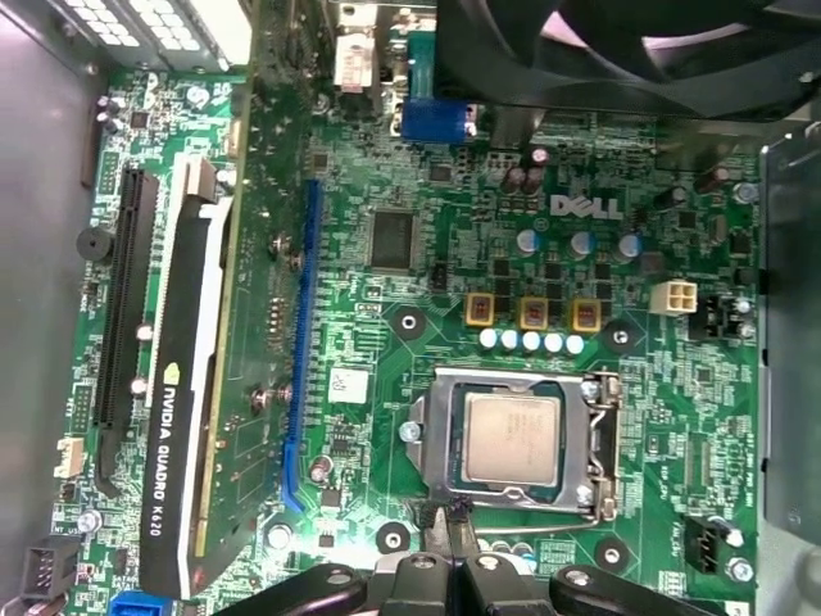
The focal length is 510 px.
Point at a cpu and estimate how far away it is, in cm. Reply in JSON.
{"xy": [512, 438], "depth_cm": 17.2}
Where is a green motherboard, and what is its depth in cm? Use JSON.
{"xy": [423, 167], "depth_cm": 18.6}
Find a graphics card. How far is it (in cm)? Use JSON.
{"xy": [193, 385], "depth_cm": 10.9}
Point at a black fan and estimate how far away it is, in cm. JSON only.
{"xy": [642, 53], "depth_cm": 12.3}
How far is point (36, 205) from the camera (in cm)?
17.0
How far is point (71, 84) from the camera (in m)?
0.178
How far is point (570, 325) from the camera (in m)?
0.176
